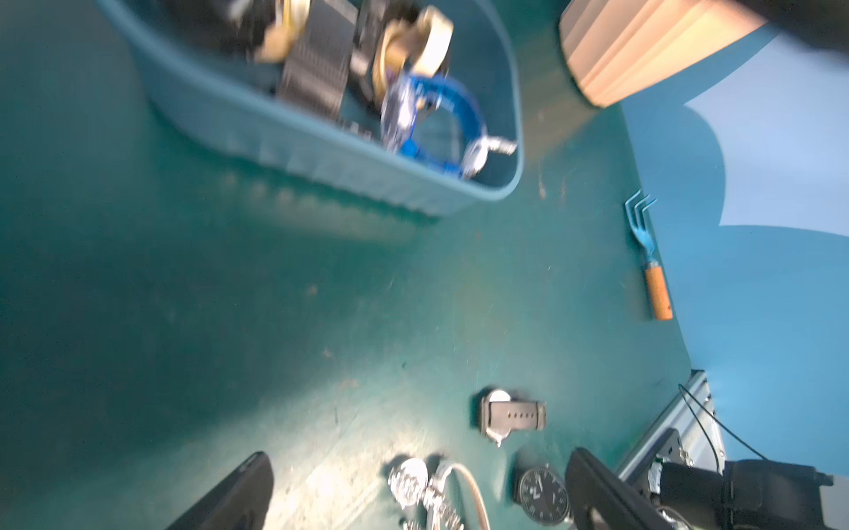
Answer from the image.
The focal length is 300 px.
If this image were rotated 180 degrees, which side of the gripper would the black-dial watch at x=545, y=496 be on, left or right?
left
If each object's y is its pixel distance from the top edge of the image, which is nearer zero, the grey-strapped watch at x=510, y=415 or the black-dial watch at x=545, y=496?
the grey-strapped watch
